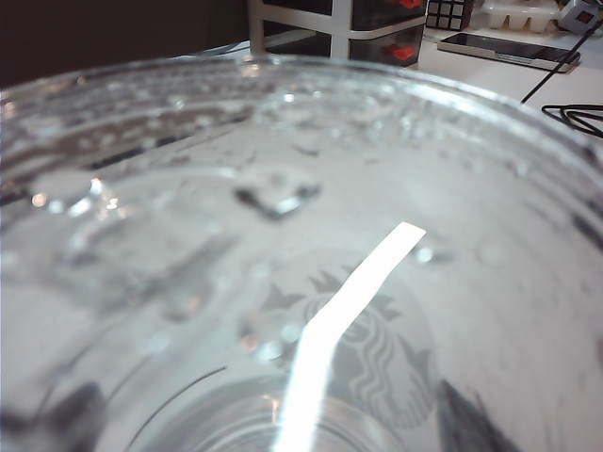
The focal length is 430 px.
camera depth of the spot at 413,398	0.169 meters
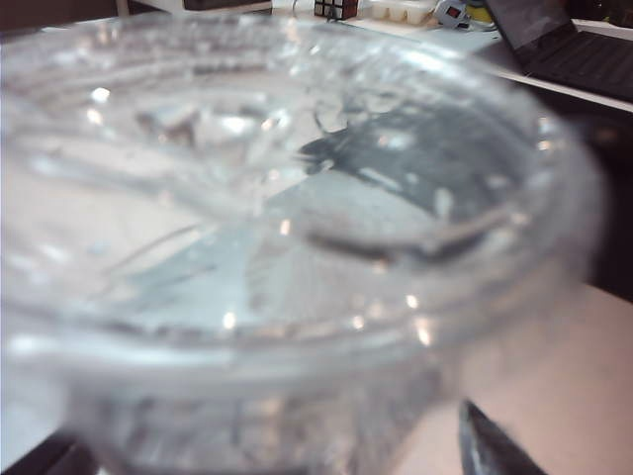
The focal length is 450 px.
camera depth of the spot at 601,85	0.532 meters
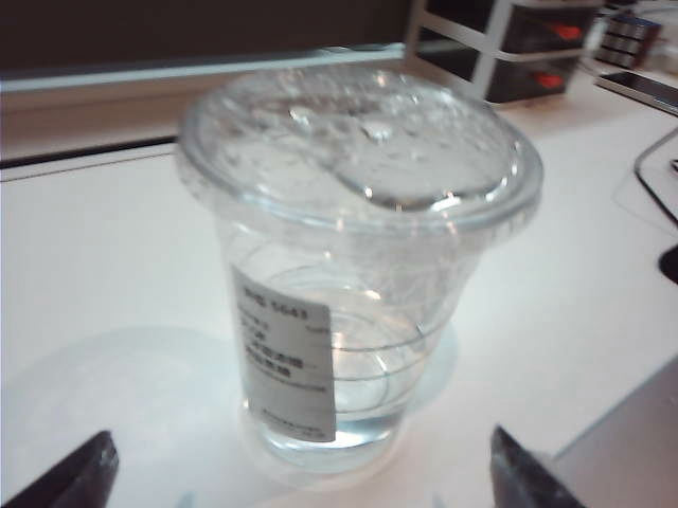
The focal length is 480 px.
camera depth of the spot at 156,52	0.454 meters
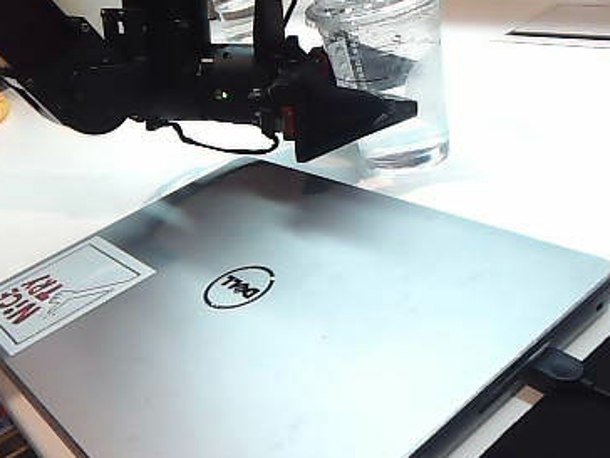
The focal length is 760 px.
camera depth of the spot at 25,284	0.495 meters
